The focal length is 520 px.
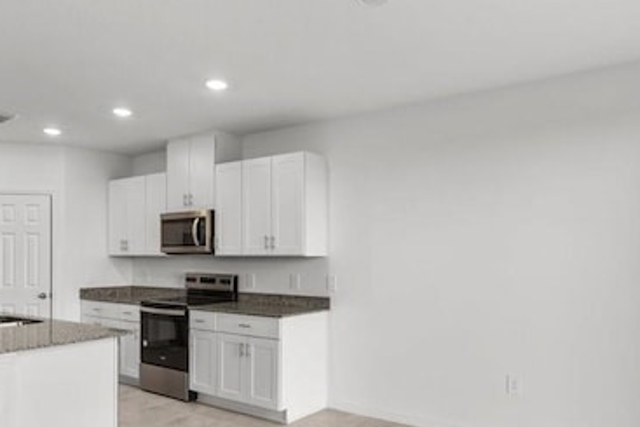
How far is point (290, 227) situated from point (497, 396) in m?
2.08

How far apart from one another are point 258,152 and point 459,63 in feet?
7.71

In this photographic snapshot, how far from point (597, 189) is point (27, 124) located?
4.66 meters

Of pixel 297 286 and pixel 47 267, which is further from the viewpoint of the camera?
pixel 47 267

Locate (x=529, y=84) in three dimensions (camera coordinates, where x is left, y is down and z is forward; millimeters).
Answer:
(-1414, -857, 3502)

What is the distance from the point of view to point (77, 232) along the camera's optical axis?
577cm

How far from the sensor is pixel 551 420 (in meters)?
3.23

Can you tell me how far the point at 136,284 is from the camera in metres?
6.18

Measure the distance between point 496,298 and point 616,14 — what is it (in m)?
1.86

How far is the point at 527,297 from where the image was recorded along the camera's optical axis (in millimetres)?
3388

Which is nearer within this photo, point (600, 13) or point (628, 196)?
point (600, 13)

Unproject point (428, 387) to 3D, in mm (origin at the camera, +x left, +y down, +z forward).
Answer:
(-821, 1320, 3788)

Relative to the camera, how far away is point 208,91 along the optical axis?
3854 mm

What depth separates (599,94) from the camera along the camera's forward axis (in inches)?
127

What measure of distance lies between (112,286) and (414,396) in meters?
3.82

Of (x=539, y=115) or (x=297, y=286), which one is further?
(x=297, y=286)

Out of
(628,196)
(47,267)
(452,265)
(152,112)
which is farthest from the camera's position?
(47,267)

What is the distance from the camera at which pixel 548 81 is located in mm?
3424

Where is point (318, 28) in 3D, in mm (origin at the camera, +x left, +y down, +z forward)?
(0, -942, 2778)

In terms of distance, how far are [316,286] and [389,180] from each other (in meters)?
1.14

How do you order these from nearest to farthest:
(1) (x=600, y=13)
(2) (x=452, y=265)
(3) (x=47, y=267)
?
(1) (x=600, y=13) → (2) (x=452, y=265) → (3) (x=47, y=267)

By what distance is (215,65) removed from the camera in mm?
3342

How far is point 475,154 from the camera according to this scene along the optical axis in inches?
146
